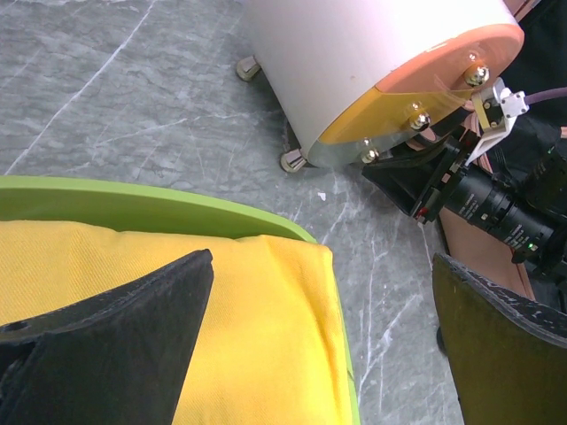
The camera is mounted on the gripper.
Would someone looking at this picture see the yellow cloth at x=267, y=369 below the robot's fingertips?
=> yes
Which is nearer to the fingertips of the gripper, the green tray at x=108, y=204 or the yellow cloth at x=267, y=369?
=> the yellow cloth
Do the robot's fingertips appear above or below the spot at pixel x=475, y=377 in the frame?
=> above
